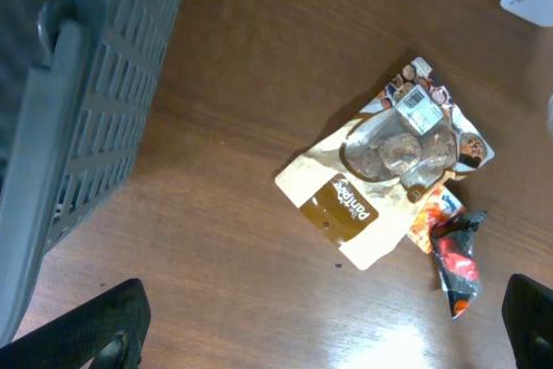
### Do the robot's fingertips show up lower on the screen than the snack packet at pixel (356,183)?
Yes.

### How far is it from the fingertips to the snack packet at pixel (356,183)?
Around 32.6 centimeters to the snack packet at pixel (356,183).

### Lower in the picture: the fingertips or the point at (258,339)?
In the picture, the point at (258,339) appears lower than the fingertips.

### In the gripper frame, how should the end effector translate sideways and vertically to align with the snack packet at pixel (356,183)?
The alignment correction needed for the snack packet at pixel (356,183) in gripper coordinates is 3.0 centimeters to the right and 12.7 centimeters down.

